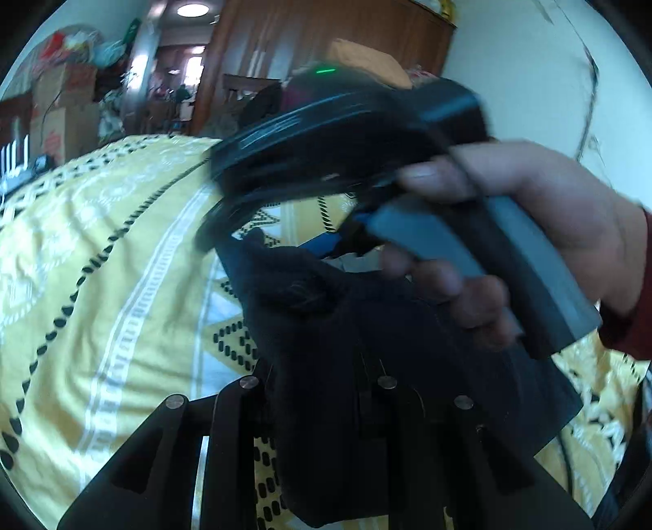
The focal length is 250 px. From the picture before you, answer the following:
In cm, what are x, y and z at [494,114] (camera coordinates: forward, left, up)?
(109.7, -110.7, 101.1)

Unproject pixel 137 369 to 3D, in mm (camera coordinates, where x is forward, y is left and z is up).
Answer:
(138, 135, -71)

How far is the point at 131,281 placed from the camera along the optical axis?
202 millimetres

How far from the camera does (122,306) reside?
0.175 m

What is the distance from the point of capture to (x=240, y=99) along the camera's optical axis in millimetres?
1308

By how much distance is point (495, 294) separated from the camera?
66 millimetres

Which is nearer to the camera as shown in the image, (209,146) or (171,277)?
(171,277)

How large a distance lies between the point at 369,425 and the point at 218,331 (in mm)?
166

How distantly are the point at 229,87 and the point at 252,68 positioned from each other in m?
0.228

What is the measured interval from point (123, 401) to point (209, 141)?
992 millimetres

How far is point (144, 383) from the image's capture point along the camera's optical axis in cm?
13.3

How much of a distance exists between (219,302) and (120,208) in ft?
0.876

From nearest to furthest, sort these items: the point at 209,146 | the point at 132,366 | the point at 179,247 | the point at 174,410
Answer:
the point at 174,410 → the point at 132,366 → the point at 179,247 → the point at 209,146

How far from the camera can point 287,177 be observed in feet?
0.314

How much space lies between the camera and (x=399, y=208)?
0.280 feet

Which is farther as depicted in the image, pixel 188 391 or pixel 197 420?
pixel 188 391

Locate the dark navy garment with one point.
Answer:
(366, 334)

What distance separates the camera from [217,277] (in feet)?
0.819
